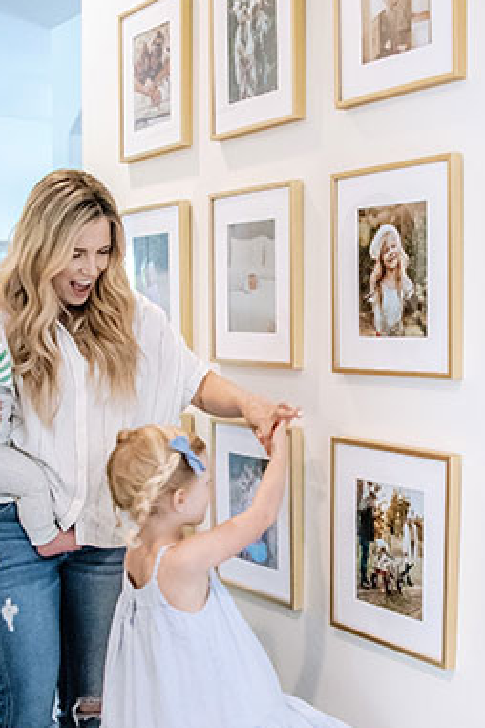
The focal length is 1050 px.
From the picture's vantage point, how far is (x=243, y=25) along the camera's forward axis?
2.39m

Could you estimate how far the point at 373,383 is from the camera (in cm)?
208

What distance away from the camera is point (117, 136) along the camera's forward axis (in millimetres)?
2989

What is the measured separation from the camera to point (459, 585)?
6.19 feet

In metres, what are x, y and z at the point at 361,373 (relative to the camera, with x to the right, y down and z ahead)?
(0.24, 0.02, 2.09)

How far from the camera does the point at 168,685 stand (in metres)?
1.95

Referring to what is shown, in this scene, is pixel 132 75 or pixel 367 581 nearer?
pixel 367 581

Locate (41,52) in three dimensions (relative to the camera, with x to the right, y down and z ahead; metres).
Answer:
(-1.38, -2.14, 7.41)

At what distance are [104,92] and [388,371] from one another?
58.3 inches

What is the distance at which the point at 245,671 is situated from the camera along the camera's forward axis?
1.99 metres

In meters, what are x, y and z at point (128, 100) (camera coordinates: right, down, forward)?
(-0.30, -0.71, 2.89)

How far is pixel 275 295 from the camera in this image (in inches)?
91.4

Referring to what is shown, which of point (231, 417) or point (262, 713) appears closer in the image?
point (262, 713)

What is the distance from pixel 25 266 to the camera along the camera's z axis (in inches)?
85.0

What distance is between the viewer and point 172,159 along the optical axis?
8.97ft

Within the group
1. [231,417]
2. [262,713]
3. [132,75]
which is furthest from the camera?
[132,75]

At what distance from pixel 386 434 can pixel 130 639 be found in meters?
0.64

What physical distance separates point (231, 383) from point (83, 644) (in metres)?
0.67

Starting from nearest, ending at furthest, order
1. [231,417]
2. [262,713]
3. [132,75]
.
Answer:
1. [262,713]
2. [231,417]
3. [132,75]

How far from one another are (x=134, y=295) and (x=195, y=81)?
2.12 feet

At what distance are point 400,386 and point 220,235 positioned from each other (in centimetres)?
71

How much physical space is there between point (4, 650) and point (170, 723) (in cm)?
42
